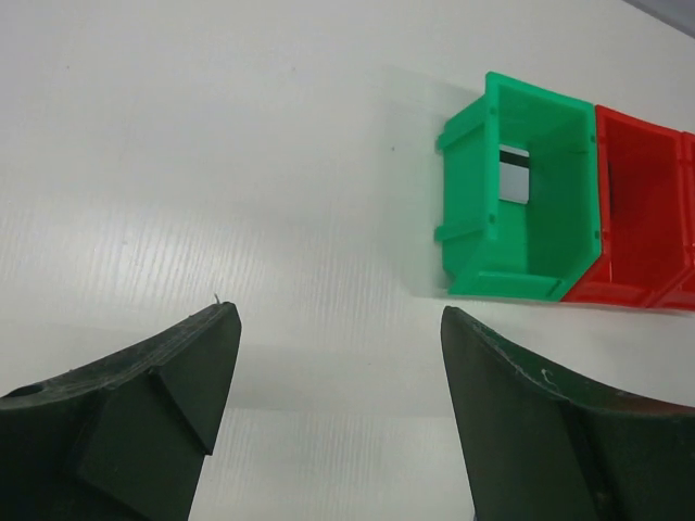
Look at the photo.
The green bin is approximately 13.3 centimeters in width.
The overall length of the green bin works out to 18.6 centimeters.
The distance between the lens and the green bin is 41.8 centimeters.
